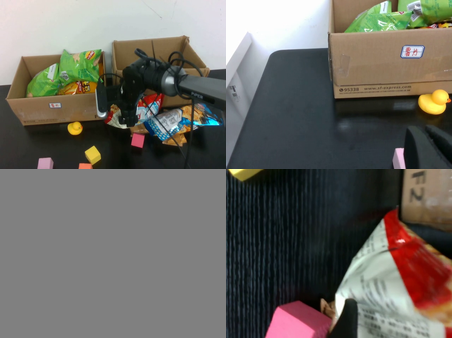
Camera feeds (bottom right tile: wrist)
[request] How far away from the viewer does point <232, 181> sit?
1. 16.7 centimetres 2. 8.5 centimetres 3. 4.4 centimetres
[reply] 1.
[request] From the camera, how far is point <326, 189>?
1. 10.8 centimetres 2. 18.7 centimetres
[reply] 2.
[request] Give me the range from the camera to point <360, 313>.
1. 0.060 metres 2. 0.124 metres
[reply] 2.
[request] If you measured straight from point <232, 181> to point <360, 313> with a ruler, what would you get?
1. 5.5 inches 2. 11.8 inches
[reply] 1.
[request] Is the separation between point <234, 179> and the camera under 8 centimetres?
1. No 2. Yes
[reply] 1.
